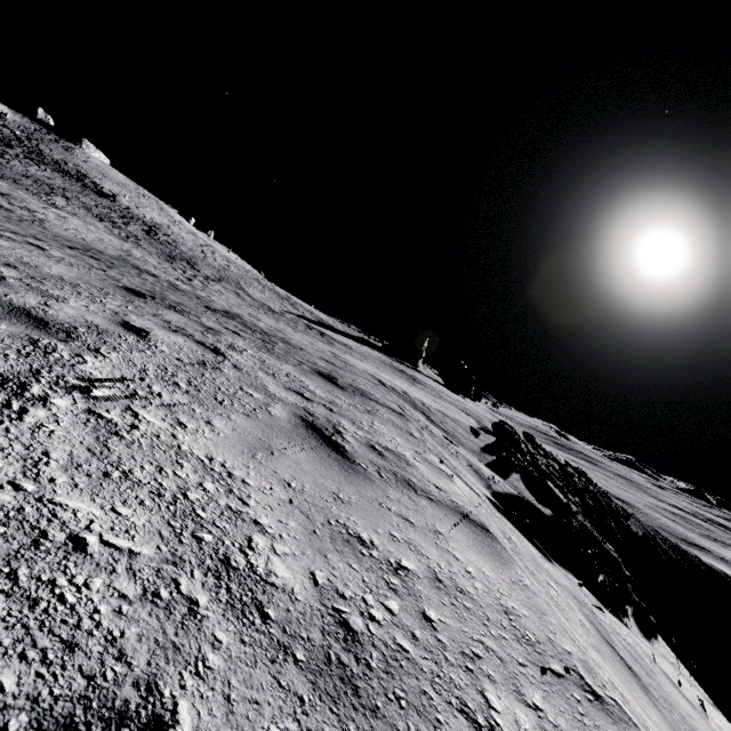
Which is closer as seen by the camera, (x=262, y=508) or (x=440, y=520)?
(x=262, y=508)

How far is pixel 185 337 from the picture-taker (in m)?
4.78

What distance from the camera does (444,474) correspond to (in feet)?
14.8

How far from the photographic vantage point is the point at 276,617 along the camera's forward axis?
1337 mm

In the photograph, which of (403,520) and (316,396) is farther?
(316,396)

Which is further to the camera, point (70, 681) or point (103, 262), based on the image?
point (103, 262)

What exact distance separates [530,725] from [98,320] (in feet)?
14.4

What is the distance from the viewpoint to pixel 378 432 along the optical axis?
16.3 feet

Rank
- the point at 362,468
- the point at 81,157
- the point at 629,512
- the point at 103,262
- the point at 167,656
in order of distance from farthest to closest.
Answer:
the point at 81,157
the point at 629,512
the point at 103,262
the point at 362,468
the point at 167,656

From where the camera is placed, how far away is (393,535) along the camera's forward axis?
238 cm

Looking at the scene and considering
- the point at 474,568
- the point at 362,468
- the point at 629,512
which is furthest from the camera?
the point at 629,512

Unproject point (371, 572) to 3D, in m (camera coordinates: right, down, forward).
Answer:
(0.03, 1.07, 1.89)

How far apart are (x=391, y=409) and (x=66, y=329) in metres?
5.52

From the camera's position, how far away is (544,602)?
2.60 meters

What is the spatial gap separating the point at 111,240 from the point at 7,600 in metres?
26.5

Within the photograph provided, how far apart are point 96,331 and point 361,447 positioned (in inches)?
106

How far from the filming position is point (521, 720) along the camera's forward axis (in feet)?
4.75

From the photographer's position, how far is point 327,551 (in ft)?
6.16

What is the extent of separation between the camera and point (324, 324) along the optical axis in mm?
49062

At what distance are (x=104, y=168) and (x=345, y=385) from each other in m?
73.7

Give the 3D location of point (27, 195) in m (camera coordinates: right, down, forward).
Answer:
(-22.68, -11.40, 24.56)

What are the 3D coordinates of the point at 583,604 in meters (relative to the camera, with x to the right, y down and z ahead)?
(2.83, 3.11, 4.75)

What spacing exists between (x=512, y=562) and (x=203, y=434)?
2.55m
